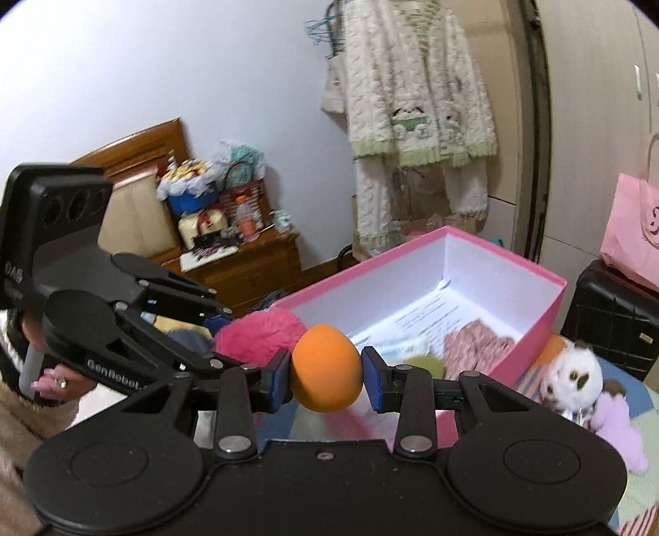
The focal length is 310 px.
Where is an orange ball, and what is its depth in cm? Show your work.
Location: (325, 365)
Endpoints: (326, 325), (326, 412)
Span in the image = 412 − 325 = 87 px
Real span ≈ 4.0 cm
Depth = focal length × real span ÷ span in the image = 310 × 4.0 ÷ 87 = 14.3 cm
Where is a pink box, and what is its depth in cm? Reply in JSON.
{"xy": [445, 280], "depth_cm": 46.2}
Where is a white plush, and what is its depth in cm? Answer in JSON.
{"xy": [571, 386], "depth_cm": 22.7}
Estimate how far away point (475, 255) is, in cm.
38.7
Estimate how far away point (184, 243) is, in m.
1.178
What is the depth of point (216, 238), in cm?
112.5
